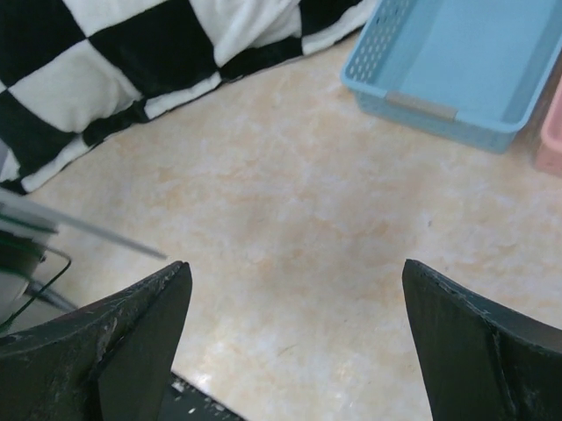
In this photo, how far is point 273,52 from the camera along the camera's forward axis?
583mm

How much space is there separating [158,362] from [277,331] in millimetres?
376

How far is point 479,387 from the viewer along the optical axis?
82mm

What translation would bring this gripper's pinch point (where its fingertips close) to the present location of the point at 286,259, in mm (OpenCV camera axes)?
(2, 42, 348)

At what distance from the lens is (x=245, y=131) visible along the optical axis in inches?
22.88

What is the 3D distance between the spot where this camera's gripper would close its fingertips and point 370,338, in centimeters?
32.4

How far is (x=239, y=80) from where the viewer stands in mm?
614

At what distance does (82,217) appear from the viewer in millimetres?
657

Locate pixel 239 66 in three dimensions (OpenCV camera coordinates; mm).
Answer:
(-64, -225, 598)

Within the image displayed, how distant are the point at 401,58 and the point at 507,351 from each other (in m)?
0.52

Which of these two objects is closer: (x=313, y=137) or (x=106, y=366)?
(x=106, y=366)

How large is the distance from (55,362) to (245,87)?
22.87 inches

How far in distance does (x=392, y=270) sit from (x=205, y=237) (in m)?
0.27

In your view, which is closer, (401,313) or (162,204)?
(401,313)

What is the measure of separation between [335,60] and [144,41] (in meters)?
0.27

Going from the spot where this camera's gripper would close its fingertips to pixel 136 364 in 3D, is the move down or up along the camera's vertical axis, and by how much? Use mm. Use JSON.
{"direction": "down", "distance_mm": 18}

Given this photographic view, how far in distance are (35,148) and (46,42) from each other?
7.87 inches

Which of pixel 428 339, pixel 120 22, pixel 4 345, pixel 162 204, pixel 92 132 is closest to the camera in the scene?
pixel 4 345

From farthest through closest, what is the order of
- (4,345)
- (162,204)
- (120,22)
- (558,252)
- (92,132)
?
(92,132) → (162,204) → (120,22) → (558,252) → (4,345)

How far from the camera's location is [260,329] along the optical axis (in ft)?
1.59

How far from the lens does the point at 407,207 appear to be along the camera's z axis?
1.500 feet

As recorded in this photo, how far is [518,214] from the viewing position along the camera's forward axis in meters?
0.41

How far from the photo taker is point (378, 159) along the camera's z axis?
0.49m

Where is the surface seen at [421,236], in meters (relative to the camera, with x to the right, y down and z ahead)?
(0.167, 0.031, 0.442)

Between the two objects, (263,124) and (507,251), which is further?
(263,124)

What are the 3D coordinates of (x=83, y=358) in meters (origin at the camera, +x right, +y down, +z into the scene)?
(-0.039, 0.029, 0.077)

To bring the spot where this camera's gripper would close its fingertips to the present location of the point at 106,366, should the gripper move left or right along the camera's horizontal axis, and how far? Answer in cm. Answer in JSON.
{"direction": "left", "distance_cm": 4.5}
